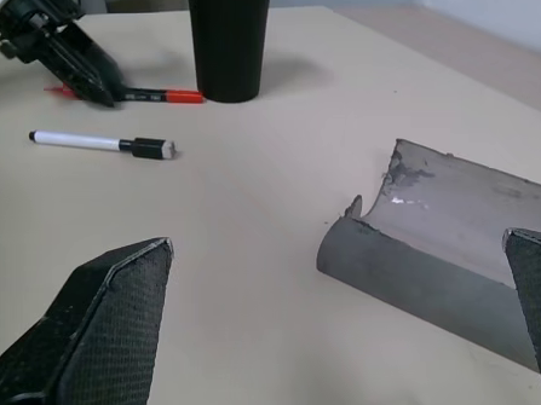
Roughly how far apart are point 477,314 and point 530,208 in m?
0.097

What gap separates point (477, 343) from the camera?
0.231 m

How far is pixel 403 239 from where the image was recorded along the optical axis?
0.292m

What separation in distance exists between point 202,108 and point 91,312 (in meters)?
0.389

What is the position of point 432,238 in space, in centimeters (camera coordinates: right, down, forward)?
(10.2, 2.3, 29.4)

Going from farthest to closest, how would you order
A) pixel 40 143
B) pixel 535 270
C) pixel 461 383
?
pixel 40 143, pixel 461 383, pixel 535 270

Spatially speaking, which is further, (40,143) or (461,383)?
(40,143)

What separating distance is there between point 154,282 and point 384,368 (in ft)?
0.522

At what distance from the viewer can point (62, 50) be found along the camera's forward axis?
1.338 ft

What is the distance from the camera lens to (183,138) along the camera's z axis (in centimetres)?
39.2

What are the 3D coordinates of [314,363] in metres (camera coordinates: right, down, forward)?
(0.020, 0.075, 0.217)

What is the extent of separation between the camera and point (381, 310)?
249 mm

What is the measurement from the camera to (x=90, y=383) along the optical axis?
6.3cm

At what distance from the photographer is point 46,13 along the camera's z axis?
39.7 centimetres

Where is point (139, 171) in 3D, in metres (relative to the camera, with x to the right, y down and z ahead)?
(-0.094, -0.022, 0.348)

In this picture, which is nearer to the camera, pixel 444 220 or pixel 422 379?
pixel 422 379

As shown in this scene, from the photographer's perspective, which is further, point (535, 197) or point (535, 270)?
point (535, 197)

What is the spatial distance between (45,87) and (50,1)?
8.4 cm

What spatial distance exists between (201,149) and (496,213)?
219mm

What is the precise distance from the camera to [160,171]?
0.350 metres

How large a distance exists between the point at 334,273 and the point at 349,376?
0.063 meters

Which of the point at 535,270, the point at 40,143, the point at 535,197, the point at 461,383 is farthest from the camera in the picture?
the point at 40,143

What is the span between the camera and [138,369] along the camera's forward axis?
0.260ft
